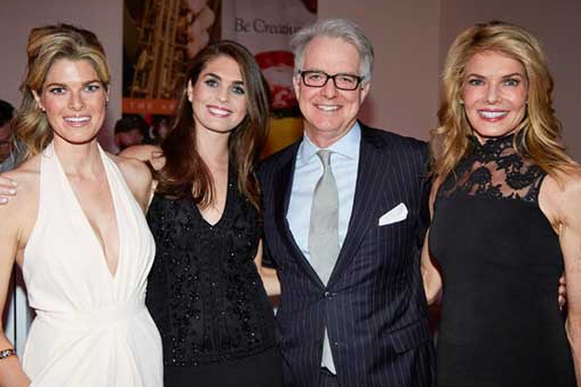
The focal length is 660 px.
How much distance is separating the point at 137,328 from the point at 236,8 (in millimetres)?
5419

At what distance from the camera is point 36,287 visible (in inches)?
79.3

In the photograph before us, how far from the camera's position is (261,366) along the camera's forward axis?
2.39m

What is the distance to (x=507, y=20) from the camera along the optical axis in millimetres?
6395

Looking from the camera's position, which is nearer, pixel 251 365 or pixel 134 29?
pixel 251 365

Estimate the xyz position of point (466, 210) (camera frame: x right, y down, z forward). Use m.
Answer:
(0.58, 0.06, 2.20)

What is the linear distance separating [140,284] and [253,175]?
737 millimetres

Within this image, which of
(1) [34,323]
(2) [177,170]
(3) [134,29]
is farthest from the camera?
(3) [134,29]

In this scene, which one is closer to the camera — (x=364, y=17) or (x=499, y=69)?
(x=499, y=69)

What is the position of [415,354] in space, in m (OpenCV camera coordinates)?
(0.44, 0.57, 2.32)

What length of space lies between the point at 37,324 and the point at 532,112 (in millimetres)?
1734

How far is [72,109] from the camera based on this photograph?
2.07 m

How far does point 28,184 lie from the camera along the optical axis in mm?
2039

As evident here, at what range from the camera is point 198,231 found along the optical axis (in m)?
2.40

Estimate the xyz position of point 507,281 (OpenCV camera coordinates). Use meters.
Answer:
(0.69, 0.28, 2.10)

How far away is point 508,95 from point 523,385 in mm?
938

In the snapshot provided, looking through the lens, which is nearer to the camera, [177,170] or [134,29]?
[177,170]

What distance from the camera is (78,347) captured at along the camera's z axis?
1.99 meters

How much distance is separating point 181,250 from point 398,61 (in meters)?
5.92

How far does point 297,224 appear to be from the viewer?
8.00ft

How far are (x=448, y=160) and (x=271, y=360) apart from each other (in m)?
0.97

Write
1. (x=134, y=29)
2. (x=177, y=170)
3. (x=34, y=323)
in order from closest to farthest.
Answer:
1. (x=34, y=323)
2. (x=177, y=170)
3. (x=134, y=29)

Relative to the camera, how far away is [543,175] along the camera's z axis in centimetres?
208
